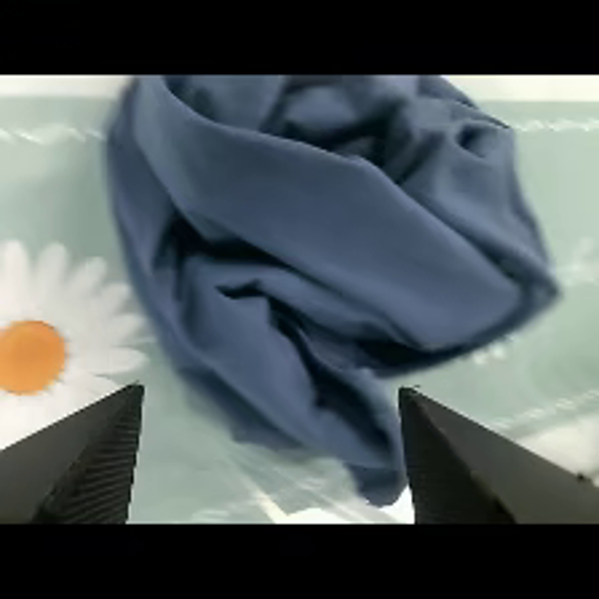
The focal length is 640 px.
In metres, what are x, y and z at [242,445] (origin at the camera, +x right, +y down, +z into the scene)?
(-0.022, 0.080, 0.381)

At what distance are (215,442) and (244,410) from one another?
0.025 metres

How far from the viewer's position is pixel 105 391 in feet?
1.119

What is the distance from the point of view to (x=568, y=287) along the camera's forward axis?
1.683 feet

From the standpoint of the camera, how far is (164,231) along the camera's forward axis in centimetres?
35.0

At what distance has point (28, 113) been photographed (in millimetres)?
320

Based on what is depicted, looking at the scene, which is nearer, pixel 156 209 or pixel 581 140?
pixel 156 209

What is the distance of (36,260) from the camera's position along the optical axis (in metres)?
0.324

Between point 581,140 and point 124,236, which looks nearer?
point 124,236

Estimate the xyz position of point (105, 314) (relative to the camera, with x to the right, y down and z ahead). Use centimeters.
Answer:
(-9.2, 0.2, 34.1)

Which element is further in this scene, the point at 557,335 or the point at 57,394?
the point at 557,335

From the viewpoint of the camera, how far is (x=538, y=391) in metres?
0.503

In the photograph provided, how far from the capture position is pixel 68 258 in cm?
33.1

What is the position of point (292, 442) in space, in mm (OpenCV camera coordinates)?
(8, 82, 397)

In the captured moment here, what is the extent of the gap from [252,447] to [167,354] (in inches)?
3.11

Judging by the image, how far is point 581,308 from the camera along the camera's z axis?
52.2cm

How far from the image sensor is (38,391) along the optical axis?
32.5cm

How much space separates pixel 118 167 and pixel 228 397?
143mm

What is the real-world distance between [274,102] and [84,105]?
0.109m

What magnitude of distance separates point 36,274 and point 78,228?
0.105ft

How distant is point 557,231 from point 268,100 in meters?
0.265
